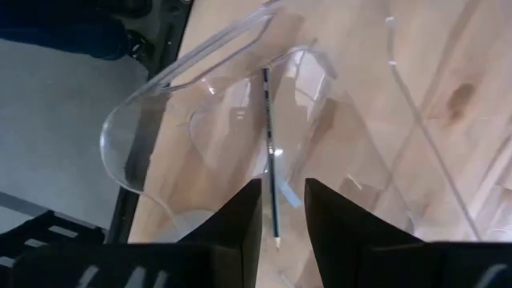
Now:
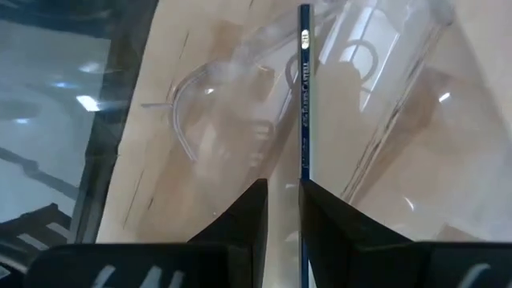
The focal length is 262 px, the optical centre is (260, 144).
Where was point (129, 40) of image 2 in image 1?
[159, 85]
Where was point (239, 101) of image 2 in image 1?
[230, 119]
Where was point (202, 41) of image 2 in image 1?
[207, 86]
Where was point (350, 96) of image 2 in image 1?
[292, 114]
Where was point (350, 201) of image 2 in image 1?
[296, 171]
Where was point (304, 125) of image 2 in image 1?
[268, 130]
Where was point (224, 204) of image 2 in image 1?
[224, 181]
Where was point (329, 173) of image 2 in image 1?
[284, 156]
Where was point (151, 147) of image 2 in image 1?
[175, 150]
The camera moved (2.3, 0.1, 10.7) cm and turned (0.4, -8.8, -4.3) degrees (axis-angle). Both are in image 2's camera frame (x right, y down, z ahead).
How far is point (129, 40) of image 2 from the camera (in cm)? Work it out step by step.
Match in image 1: (159, 85)
Lens distortion: small
Without the rotation = (159, 85) rotated by (-0.4, 8.8, 4.3) degrees = (207, 84)
Parallax in x = 207 - 129 = 78 px
Pixels from centre = 207 - 260 = -53 px
Depth = (focal length * move right - pixels from centre * move ahead) / parallax = (262 * 2.3 - (-53) * 10.7) / 78 = (602.6 - (-567.1)) / 78 = 1169.7 / 78 = 15.0 cm
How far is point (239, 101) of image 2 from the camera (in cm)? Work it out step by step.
Match in image 1: (230, 119)
Lens distortion: small
Without the rotation = (230, 119) rotated by (-0.4, 8.8, 4.3) degrees = (272, 120)
Parallax in x = 272 - 239 = 33 px
Pixels from centre = 272 - 260 = 12 px
Depth = (focal length * move right - pixels from centre * move ahead) / parallax = (262 * 2.3 - 12 * 10.7) / 33 = (602.6 - 128.4) / 33 = 474.2 / 33 = 14.4 cm
